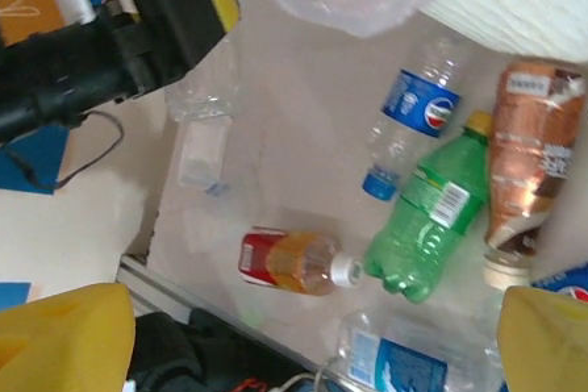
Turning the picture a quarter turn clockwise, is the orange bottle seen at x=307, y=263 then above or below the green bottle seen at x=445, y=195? above
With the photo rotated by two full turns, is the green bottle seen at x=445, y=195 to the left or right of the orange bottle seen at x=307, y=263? right
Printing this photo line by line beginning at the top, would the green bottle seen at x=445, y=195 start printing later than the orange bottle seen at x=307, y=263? no
